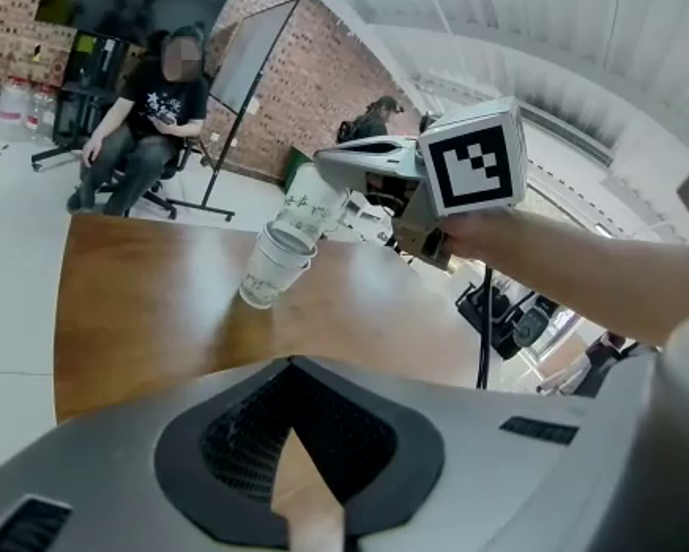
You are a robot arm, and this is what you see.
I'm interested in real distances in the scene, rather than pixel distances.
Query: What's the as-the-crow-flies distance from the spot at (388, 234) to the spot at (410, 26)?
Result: 3000mm
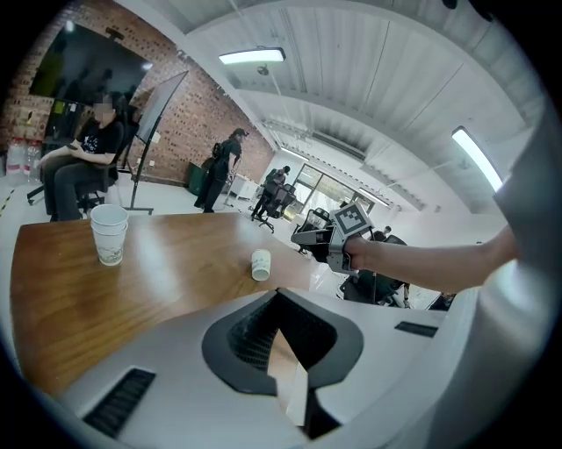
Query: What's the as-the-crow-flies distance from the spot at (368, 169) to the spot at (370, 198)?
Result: 1705mm
